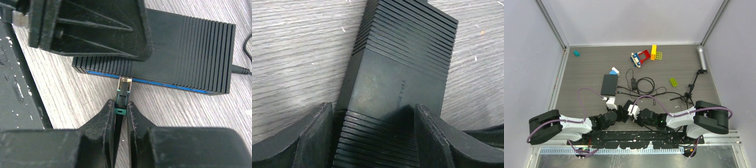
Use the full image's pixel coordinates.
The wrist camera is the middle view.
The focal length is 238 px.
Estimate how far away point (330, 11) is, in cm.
16.3
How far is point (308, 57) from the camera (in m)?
0.153
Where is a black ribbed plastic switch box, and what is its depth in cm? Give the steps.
Location: (402, 60)
Edge pixels: (340, 89), (441, 108)
Size in pixels = sqrt((441 - 340)**2 + (108 - 89)**2) = 103 px
Real size ~ 6.8 cm
Distance = focal length * real size / size in pixels = 238 * 6.8 / 103 = 15.7 cm
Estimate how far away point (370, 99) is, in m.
0.140
